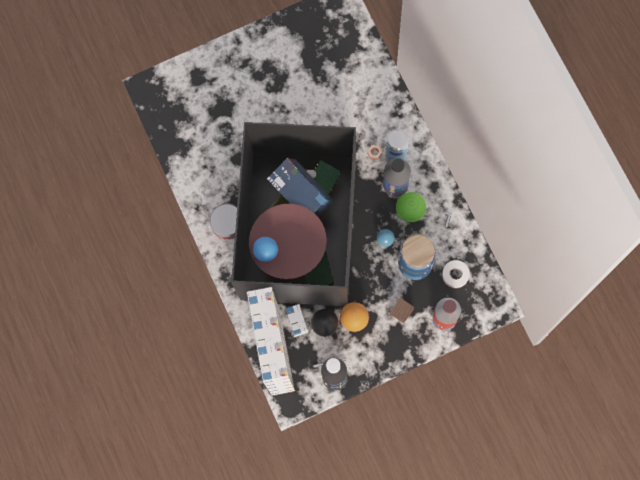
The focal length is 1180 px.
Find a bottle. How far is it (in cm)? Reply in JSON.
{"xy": [396, 177], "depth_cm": 279.0}
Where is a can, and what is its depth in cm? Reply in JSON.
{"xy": [224, 221], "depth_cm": 287.8}
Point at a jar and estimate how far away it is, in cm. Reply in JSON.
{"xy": [416, 257], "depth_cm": 273.6}
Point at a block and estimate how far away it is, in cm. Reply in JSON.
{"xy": [401, 310], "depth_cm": 280.8}
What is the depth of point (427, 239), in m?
2.745
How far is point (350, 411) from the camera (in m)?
3.700
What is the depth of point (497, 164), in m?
3.156
